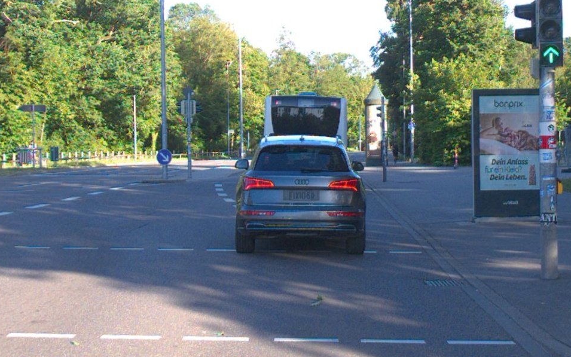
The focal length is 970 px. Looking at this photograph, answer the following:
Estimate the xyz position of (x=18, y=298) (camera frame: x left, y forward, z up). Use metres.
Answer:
(2.65, 9.80, -1.13)

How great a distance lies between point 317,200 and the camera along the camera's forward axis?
510 inches

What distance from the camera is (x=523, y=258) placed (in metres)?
12.9

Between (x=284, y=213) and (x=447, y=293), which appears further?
(x=284, y=213)

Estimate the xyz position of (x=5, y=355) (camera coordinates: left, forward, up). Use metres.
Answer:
(1.97, 6.99, -1.19)

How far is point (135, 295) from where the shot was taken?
1018cm

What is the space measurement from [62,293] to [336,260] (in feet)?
14.4

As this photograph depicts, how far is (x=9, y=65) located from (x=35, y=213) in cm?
5826

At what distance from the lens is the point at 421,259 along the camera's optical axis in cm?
1343

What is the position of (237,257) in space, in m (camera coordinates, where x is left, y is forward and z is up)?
(0.66, 13.44, -1.04)

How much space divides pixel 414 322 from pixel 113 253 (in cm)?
622

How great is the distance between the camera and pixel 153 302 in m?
9.71

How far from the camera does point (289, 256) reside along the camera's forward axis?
13569mm

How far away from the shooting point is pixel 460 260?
1320cm

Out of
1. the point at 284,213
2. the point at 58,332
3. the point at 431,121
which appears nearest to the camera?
the point at 58,332

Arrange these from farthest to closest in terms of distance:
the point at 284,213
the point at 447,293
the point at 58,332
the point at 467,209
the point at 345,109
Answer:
the point at 345,109
the point at 467,209
the point at 284,213
the point at 447,293
the point at 58,332

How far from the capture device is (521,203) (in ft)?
59.5

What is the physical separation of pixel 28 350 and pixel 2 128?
68.8 metres

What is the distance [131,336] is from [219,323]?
0.87 metres

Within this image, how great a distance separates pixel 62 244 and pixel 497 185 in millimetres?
8137

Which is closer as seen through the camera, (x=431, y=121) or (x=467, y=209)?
(x=467, y=209)

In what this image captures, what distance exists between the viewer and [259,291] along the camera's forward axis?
10.5 metres

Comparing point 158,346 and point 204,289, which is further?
point 204,289
